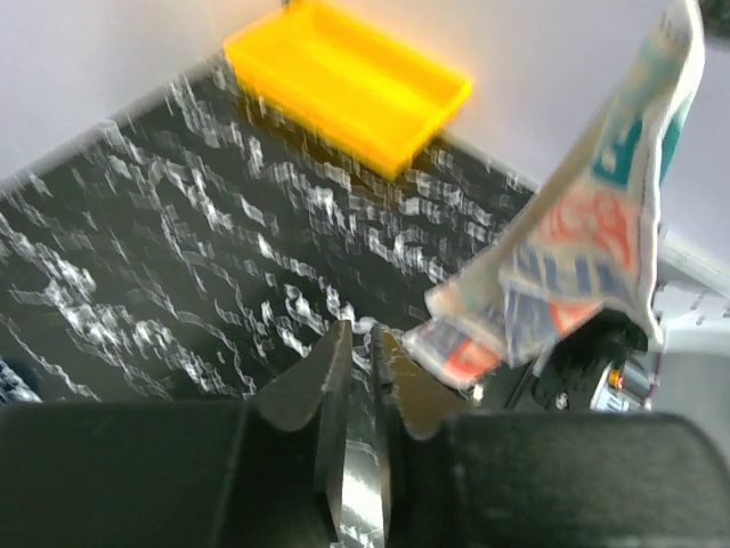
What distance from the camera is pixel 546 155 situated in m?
0.799

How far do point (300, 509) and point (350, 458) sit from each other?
18.82 inches

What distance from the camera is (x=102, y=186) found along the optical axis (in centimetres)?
65.4

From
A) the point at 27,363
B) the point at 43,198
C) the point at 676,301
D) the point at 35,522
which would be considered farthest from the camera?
the point at 43,198

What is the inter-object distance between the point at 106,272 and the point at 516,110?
2.293 feet

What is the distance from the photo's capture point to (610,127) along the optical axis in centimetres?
22.0

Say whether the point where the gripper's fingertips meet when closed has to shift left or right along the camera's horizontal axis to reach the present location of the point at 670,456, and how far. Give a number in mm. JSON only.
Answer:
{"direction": "right", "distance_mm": 24}

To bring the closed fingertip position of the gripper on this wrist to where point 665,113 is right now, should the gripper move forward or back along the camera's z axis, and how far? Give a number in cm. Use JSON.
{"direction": "forward", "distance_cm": 6.3}

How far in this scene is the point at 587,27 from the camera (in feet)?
2.075

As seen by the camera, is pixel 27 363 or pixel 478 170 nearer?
pixel 27 363

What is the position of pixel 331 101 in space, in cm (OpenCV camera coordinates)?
(-6.4, -32.3, 80.9)

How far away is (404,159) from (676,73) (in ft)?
1.640

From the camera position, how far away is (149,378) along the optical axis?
525 millimetres

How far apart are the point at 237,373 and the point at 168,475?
0.540 m

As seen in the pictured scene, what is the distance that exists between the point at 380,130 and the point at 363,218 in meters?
0.198

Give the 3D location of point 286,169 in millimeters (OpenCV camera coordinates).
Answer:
(-129, -175, 718)

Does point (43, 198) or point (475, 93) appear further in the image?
point (475, 93)

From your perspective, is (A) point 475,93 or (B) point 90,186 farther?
(A) point 475,93

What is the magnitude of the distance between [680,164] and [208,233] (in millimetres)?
720

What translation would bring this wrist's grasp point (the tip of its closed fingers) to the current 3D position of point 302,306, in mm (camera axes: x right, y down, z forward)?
(-84, 19, 449)

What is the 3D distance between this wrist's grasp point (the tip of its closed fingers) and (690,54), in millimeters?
205

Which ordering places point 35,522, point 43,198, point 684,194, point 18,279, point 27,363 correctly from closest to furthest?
point 35,522, point 27,363, point 18,279, point 43,198, point 684,194

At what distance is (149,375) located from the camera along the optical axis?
527mm

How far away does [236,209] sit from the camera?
66.4 cm

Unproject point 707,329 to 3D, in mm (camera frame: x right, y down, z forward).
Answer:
(355, 53, 458)

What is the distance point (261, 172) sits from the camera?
2.320ft

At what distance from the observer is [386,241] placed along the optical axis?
0.671 metres
